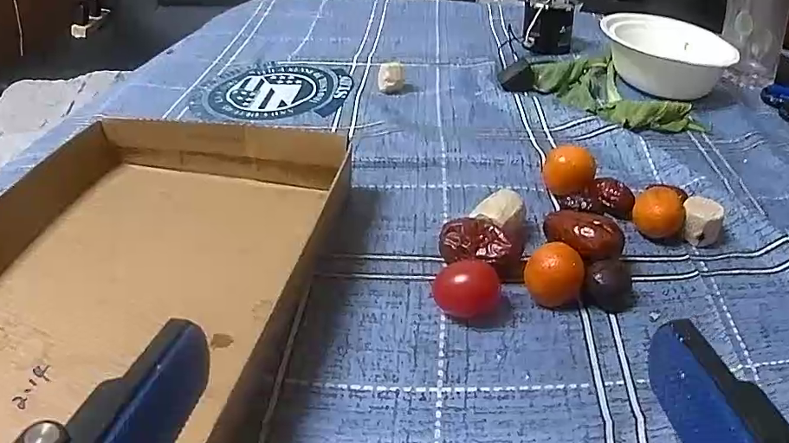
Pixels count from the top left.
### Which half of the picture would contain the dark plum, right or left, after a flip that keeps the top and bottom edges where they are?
Left

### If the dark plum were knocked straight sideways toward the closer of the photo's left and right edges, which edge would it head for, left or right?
Right

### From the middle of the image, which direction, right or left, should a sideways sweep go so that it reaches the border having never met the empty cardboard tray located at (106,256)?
Right

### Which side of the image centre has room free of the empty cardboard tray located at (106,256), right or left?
Right

